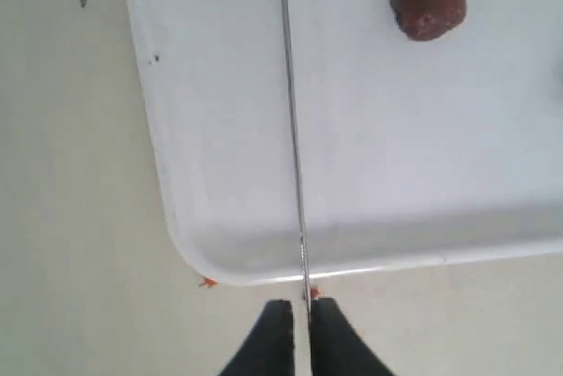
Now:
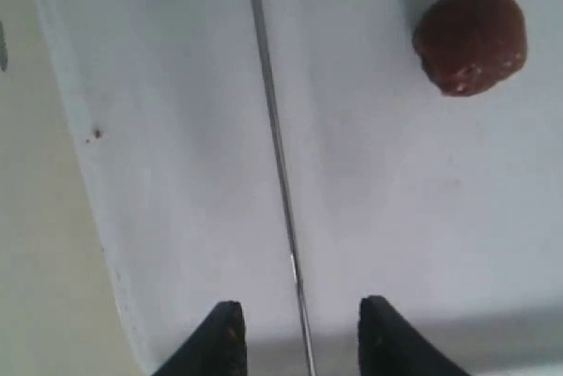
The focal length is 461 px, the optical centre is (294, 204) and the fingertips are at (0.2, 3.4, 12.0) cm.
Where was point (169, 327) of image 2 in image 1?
[201, 220]
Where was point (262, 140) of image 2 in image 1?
[278, 72]
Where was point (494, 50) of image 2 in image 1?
[443, 4]
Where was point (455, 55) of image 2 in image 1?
[417, 7]
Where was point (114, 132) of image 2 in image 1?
[169, 57]
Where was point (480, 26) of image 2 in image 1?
out of view
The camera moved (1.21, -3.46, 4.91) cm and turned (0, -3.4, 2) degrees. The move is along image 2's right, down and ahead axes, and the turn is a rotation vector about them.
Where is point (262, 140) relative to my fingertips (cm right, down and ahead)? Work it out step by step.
Same point in image 1: (278, 72)
Lens distortion: small
Without the rotation = (278, 72) rotated by (0, 3.4, -2) degrees = (301, 72)
Parallax in y = 72 - 140 = -68 px
Pixels from centre = 72 - 204 = -132 px
Depth = (focal length * move down - pixels from centre * move ahead) / parallax = (461 * (-3.46) - (-132) * 4.91) / (-68) = (-1595.06 - (-648.12)) / (-68) = -946.94 / (-68) = 13.9 cm
Right of the camera = (x - centre x) * depth / focal length = (262 - 294) * 13.9 / 461 = -1.0 cm
Down from the camera = (y - centre y) * depth / focal length = (140 - 204) * 13.9 / 461 = -1.9 cm
Offset = (right, down, depth) - fingertips = (-1.0, -1.9, 13.9) - (0.2, 3.4, 12.0) = (-1.2, -5.3, 1.9) cm
Is that point where the fingertips would close? no
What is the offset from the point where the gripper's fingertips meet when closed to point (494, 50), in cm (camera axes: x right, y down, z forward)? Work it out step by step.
Same point in image 1: (443, 4)
Lens distortion: small
Without the rotation = (443, 4) rotated by (0, 3.4, -2) degrees = (467, -6)
Parallax in y = -6 - 50 = -56 px
Pixels from centre = -6 - 204 = -210 px
Depth = (focal length * move down - pixels from centre * move ahead) / parallax = (461 * (-3.46) - (-210) * 4.91) / (-56) = (-1595.06 - (-1031.1)) / (-56) = -563.96 / (-56) = 10.1 cm
Right of the camera = (x - centre x) * depth / focal length = (494 - 294) * 10.1 / 461 = 4.4 cm
Down from the camera = (y - centre y) * depth / focal length = (50 - 204) * 10.1 / 461 = -3.4 cm
Offset = (right, down, depth) - fingertips = (4.4, -3.4, 10.1) - (0.2, 3.4, 12.0) = (4.2, -6.8, -1.9) cm
Is that point where the fingertips would close? no
